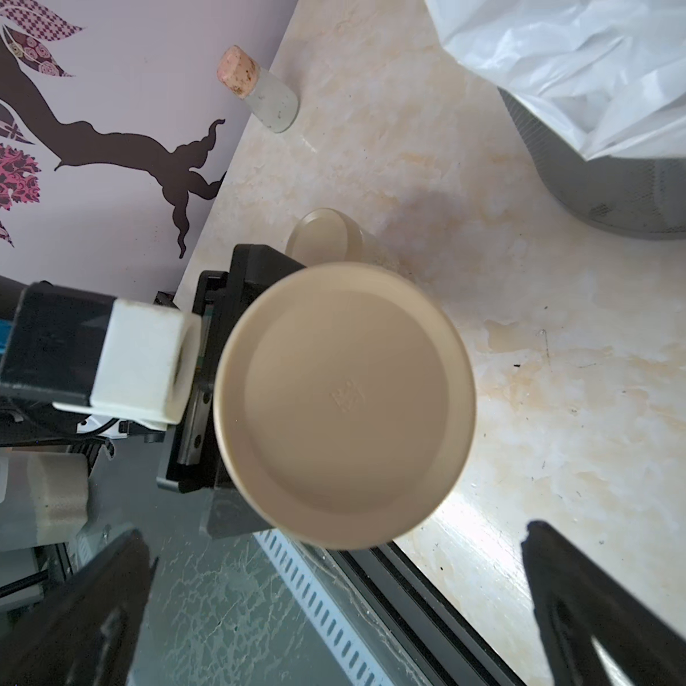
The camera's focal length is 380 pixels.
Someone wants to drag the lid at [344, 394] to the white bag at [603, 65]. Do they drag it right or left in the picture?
right
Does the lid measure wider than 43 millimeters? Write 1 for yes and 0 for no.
1
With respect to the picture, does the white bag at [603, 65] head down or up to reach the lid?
down
